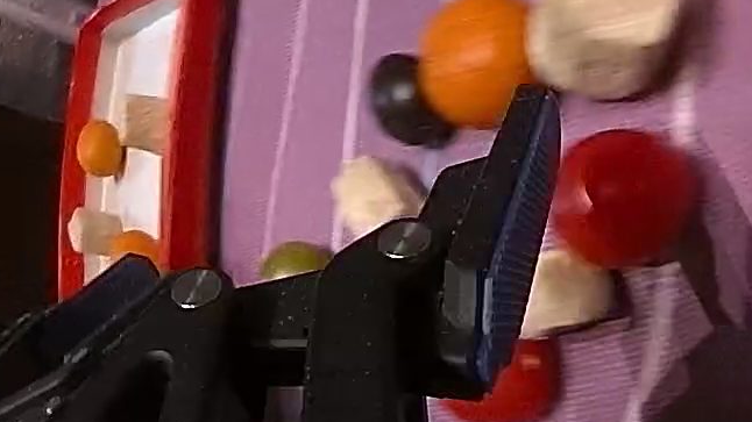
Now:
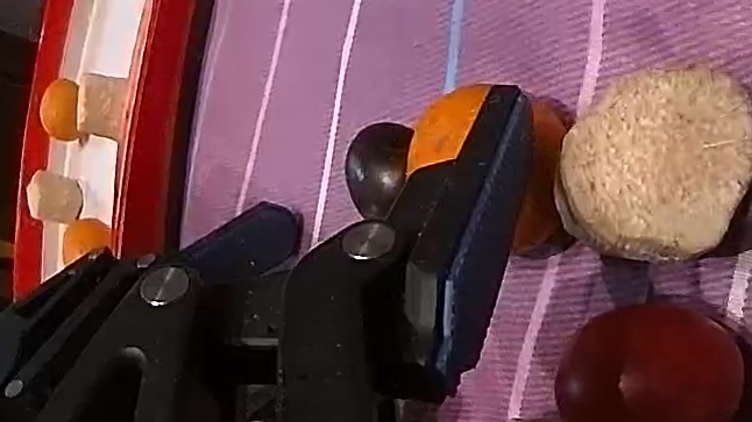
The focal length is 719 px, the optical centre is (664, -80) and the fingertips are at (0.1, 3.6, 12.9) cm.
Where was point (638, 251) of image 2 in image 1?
[598, 79]
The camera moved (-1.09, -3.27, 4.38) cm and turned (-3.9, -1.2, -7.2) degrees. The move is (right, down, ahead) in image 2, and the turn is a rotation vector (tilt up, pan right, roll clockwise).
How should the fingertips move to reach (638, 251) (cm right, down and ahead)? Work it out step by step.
In image 1: (598, 79)
Lens distortion: too large to triangulate
Estimated depth ≈ 11.0 cm
Right of the camera ≈ -0.4 cm
Down from the camera ≈ 5.5 cm
From the fingertips = (right, down, depth) − fingertips = (-0.4, 5.5, 11.0) − (0.1, 3.6, 12.9) = (-0.5, 1.9, -1.9) cm
Would the fingertips close on that exact spot? maybe
